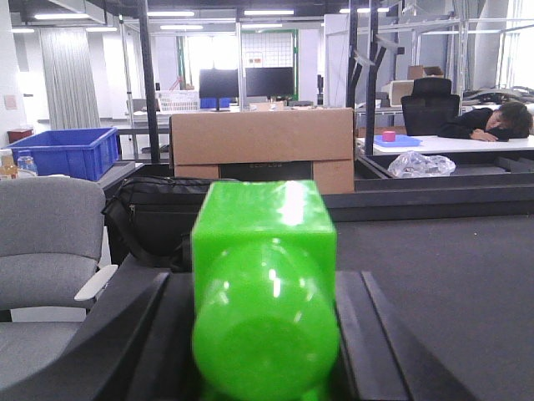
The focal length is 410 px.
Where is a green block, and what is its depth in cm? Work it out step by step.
Position in the image: (264, 226)
Edges: (195, 291), (335, 290)
Size in the image = √((335 - 195)² + (291 - 290)²) = 140 px
True size ≈ 2.8 cm
Distance = focal length × true size / size in the image = 410 × 2.8 / 140 = 8.2 cm
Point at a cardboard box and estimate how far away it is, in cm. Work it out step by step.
Position in the image: (263, 138)
Edges: (173, 153), (353, 151)
Size in the image = √((353 - 173)² + (153 - 151)²) = 180 px
True size ≈ 45.0 cm
Distance = focal length × true size / size in the image = 410 × 45.0 / 180 = 102.5 cm
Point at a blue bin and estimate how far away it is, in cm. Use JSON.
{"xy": [62, 150], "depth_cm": 153.8}
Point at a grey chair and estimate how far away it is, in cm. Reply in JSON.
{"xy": [46, 242], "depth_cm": 126.0}
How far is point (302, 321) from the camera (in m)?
0.073
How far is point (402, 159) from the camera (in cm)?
182.7
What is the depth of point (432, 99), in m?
3.160
